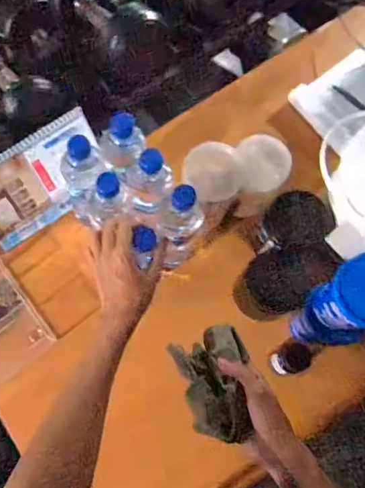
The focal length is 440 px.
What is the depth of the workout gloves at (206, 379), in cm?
53.0
